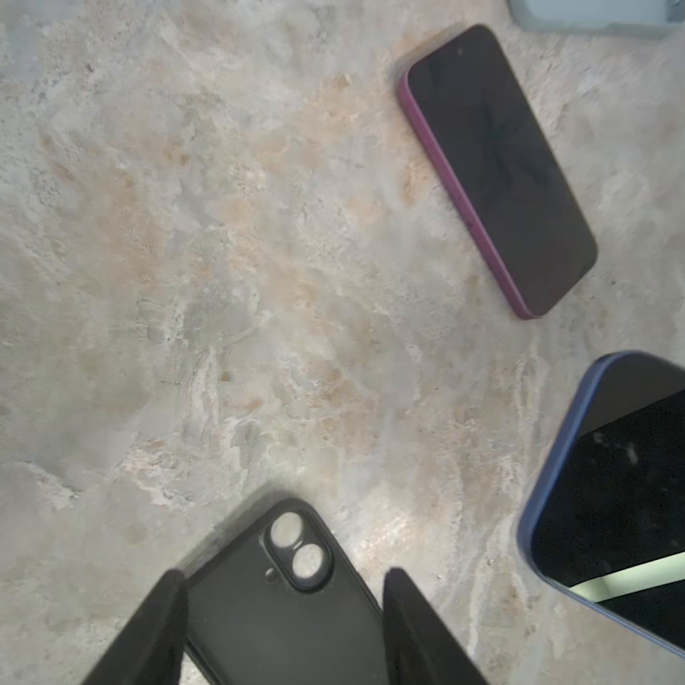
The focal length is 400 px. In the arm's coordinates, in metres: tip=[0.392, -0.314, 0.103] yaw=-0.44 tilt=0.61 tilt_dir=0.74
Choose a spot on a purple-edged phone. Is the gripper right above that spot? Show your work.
Purple-edged phone: pixel (460, 91)
Going straight down, the gripper lands at: (228, 502)
Offset right in the picture ~ 0.121 m
Offset up in the picture ~ 0.195 m
Picture right, in the arm's axes = (cos(yaw), sin(yaw)) = (cos(-0.44), sin(-0.44)) = (0.905, -0.426)
Picture up, in the arm's axes = (-sin(yaw), cos(yaw)) = (0.426, 0.905)
Move = offset right * picture right + offset up * picture up = 0.121 * (0.905, -0.426) + 0.195 * (0.426, 0.905) = (0.193, 0.125) m
Target = tip + move = (0.392, -0.314) + (0.193, 0.125) = (0.585, -0.189) m
Distance to move = sqrt(0.193**2 + 0.125**2) = 0.230 m
Lined up (within 0.02 m)? 0.230 >= 0.02, so no
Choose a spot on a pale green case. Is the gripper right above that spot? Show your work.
Pale green case: pixel (660, 19)
Going straight down, the gripper lands at: (228, 502)
Offset right in the picture ~ 0.290 m
Offset up in the picture ~ 0.281 m
Picture right, in the arm's axes = (cos(yaw), sin(yaw)) = (cos(-0.44), sin(-0.44)) = (0.905, -0.426)
Picture up, in the arm's axes = (-sin(yaw), cos(yaw)) = (0.426, 0.905)
Move = offset right * picture right + offset up * picture up = 0.290 * (0.905, -0.426) + 0.281 * (0.426, 0.905) = (0.382, 0.131) m
Target = tip + move = (0.392, -0.314) + (0.382, 0.131) = (0.774, -0.183) m
Distance to move = sqrt(0.382**2 + 0.131**2) = 0.404 m
Lined up (within 0.02 m)? 0.404 >= 0.02, so no
